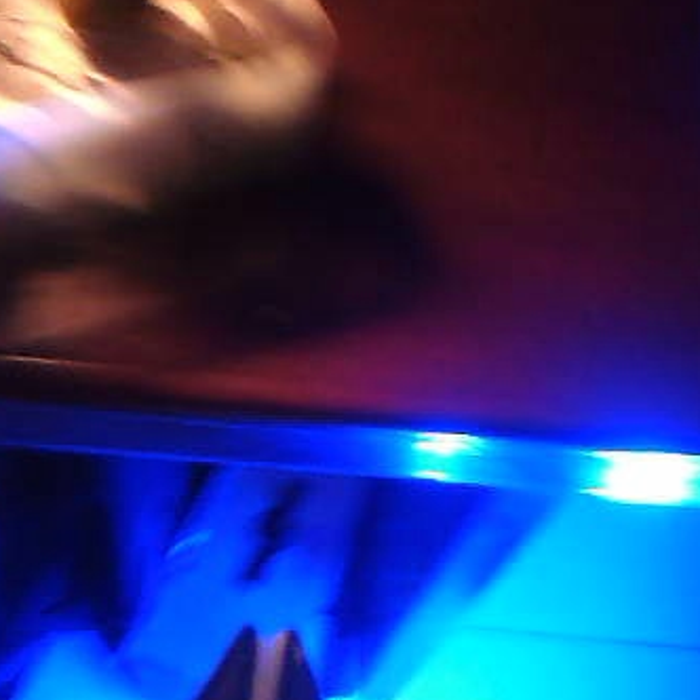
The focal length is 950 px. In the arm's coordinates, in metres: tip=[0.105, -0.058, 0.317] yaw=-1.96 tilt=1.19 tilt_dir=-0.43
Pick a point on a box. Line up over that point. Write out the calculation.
Box: at (197, 70)
Where the gripper would land: below the image
Offset right in the image ≈ -0.049 m
Offset up in the image ≈ 0.309 m
Image right, in the arm's axes = (cos(yaw), sin(yaw)) = (cos(-1.96), sin(-1.96)) = (-0.379, -0.925)
Image up, in the arm's axes = (-sin(yaw), cos(yaw)) = (0.925, -0.379)
Move = offset right × image right + offset up × image up = -0.049 × (-0.379, -0.925) + 0.309 × (0.925, -0.379) = (0.304, -0.072) m
New position = tip + move = (0.105, -0.058) + (0.304, -0.072) = (0.409, -0.130) m
Distance to move = √(0.304² + (-0.072)²) = 0.312 m
Lined up to begin with (within 0.02 m)? 0.312 ≥ 0.02, so no
